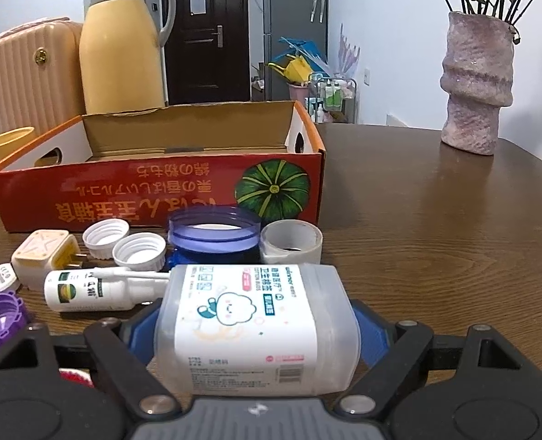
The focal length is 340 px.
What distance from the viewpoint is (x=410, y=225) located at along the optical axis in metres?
0.303

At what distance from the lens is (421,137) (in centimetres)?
57.1

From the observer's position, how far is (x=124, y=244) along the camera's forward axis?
24.5 centimetres

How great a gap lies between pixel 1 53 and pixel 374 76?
5.450 ft

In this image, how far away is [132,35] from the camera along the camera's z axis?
1.448ft

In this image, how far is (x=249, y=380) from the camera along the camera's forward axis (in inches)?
4.41

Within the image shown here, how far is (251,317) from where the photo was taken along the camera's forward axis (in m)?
0.120

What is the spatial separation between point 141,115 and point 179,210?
26.6cm

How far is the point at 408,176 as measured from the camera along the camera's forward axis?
1.333 feet

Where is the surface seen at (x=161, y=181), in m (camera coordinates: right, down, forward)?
(-0.087, -0.031, 0.261)

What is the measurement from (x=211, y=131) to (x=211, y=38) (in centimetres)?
442.2

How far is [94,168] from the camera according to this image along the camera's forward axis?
25.1 centimetres

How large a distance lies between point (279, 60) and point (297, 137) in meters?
2.573

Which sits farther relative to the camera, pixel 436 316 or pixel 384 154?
pixel 384 154

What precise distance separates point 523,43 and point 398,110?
0.844m

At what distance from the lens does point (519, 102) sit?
0.586 metres

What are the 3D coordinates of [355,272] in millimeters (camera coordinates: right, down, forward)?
(62, 39, 244)

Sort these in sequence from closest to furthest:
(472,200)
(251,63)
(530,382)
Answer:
(530,382) < (472,200) < (251,63)

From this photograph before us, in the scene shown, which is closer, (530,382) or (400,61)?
(530,382)

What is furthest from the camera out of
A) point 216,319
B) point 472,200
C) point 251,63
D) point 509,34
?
point 251,63

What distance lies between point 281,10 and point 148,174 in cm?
293.0

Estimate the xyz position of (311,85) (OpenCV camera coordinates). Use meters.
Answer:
(0.271, -0.899, 2.144)

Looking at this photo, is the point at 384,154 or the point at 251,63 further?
the point at 251,63
